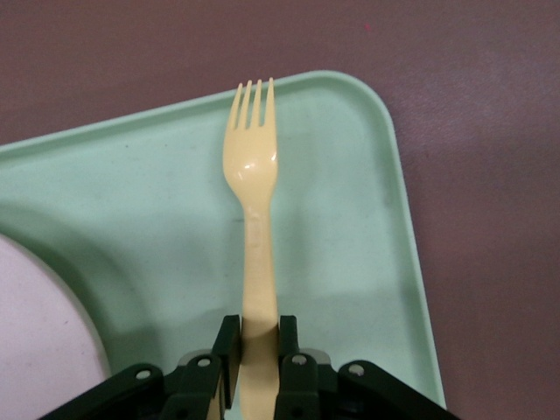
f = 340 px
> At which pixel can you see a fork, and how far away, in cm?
254,218, 15.2 cm
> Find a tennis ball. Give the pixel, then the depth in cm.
There isn't a tennis ball in this view.
